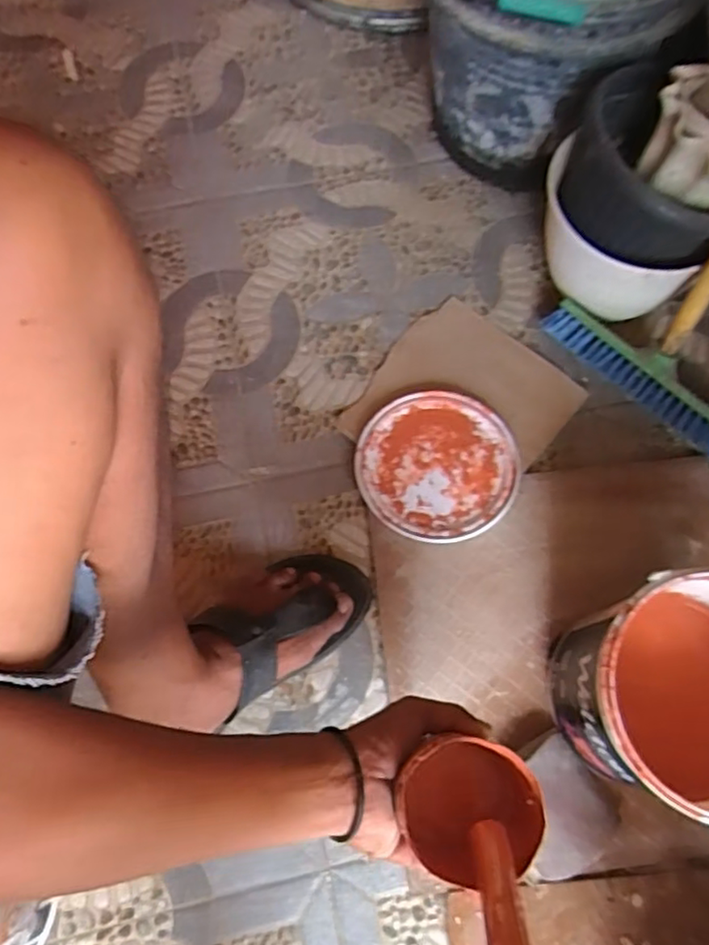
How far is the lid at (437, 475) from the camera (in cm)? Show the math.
Edge pixels: (354, 465), (520, 465)
True size ≈ 18.5 cm
Apparent size = 520 - 354 = 166 px
Focal length ≈ 620 px
Distance = focal length × true size / apparent size = 620 × 18.5 / 166 = 69.1 cm
